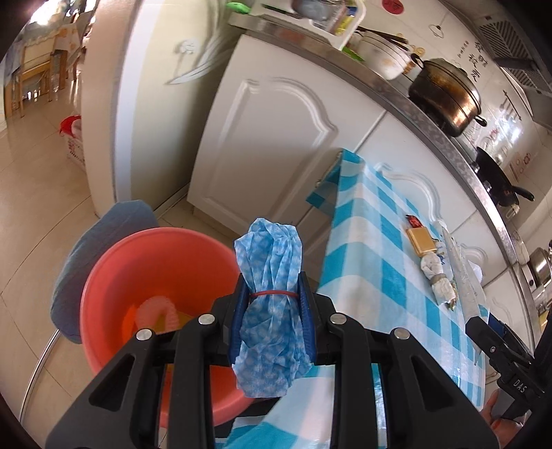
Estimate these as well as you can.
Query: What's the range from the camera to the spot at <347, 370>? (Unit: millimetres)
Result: about 49 millimetres
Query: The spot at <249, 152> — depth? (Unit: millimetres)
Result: about 576 millimetres
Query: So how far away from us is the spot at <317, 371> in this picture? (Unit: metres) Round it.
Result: about 0.14 metres
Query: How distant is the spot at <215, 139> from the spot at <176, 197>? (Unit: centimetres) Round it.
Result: about 39 centimetres
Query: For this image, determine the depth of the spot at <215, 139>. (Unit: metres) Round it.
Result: about 0.58 metres
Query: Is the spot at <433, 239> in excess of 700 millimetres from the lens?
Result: no
